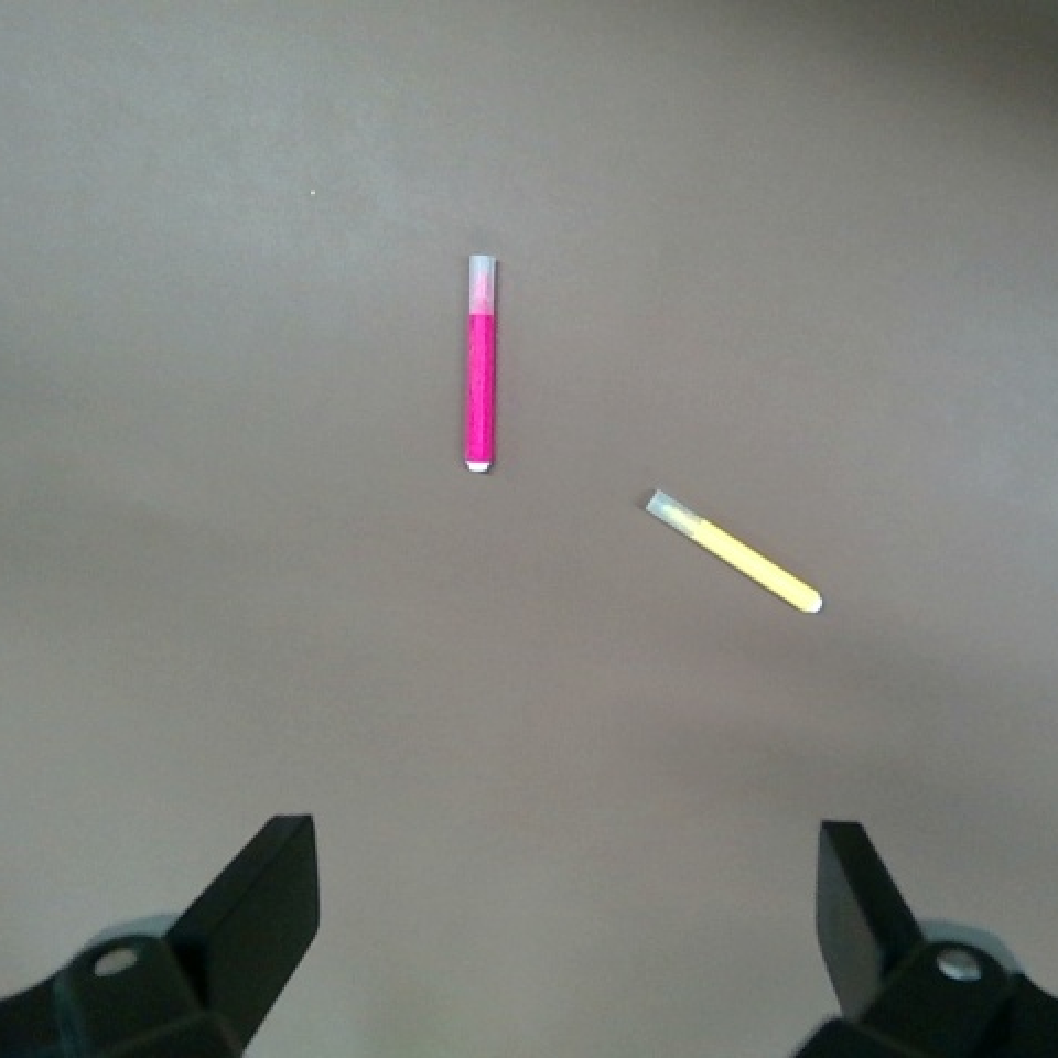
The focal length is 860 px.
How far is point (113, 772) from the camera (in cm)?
58.7
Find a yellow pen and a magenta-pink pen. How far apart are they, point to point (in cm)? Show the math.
Yellow pen: at (664, 508), depth ≈ 55.5 cm
Magenta-pink pen: at (483, 265), depth ≈ 52.7 cm
Difference across the image ≈ 18.7 cm
Depth difference = 55.5 - 52.7 = 2.8 cm
Distance = sqrt(difference across the image^2 + depth difference^2) = sqrt(18.7^2 + 2.8^2) = 18.9 cm
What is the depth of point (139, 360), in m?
0.540
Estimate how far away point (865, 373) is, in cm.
54.4
